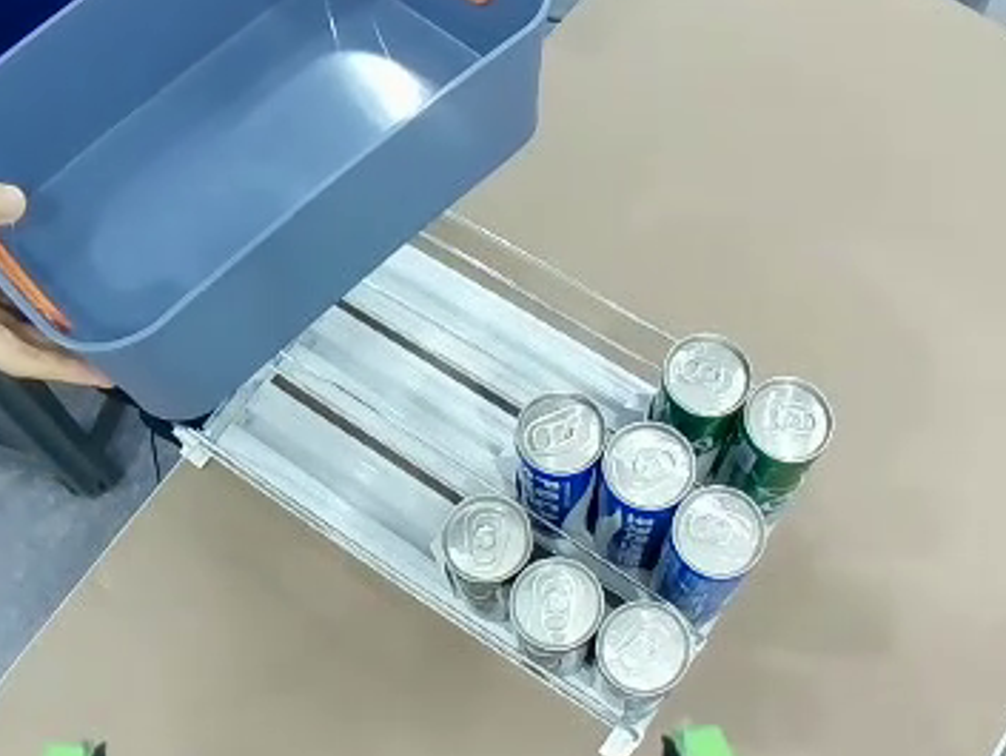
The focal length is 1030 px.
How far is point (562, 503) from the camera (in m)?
0.589
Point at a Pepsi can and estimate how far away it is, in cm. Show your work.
Position in the image: (559, 426)
Edge pixels: (520, 460), (599, 460)
Apparent span = 599 - 520 = 79 px
Actual span ~ 4.4 cm
Depth = focal length * actual span / apparent span = 1030 * 4.4 / 79 = 57.4 cm
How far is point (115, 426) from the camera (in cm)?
175.8
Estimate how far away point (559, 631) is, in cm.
54.3
